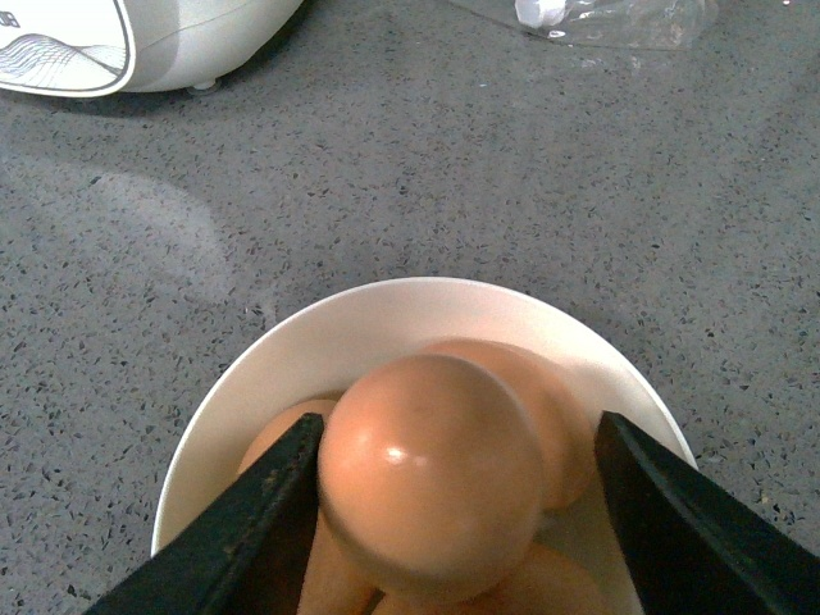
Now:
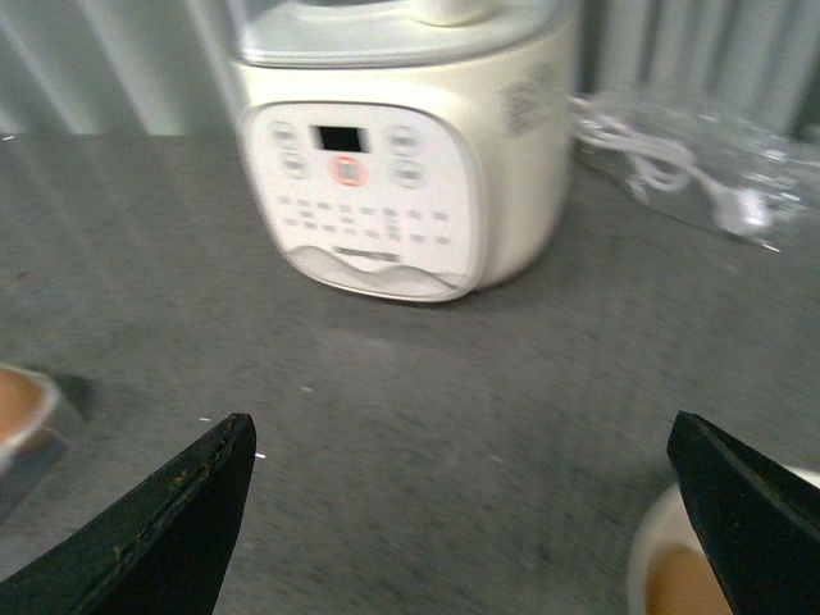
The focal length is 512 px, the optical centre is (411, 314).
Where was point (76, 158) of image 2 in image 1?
out of view
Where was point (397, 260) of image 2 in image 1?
[15, 23]
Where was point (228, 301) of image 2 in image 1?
out of view
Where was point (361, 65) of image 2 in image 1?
out of view
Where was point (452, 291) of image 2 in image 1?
[116, 77]
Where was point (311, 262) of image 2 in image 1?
out of view
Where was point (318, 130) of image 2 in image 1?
out of view
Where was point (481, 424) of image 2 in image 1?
[139, 259]
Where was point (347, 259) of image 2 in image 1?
out of view
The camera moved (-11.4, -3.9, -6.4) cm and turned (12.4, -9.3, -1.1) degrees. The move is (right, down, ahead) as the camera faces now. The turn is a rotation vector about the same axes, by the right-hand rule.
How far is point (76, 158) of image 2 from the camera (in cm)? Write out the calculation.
Match in image 1: out of view, so can't triangulate
Estimated depth: about 69.9 cm
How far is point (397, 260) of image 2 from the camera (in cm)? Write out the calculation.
Match in image 1: (15, 23)
Lens distortion: small
Corrected for the turn = (15, 23) rotated by (-12.4, 9.3, 1.1) degrees = (164, 170)
Disparity in x = 164 - 397 = -233 px
Pixels from centre = 164 - 411 = -247 px
Depth = (focal length * move right - pixels from centre * move ahead) / disparity = (512 * (-11.4) - (-247) * (-6.4)) / (-233) = (-5836.8 - 1580.8) / (-233) = -7417.6 / (-233) = 31.8 cm
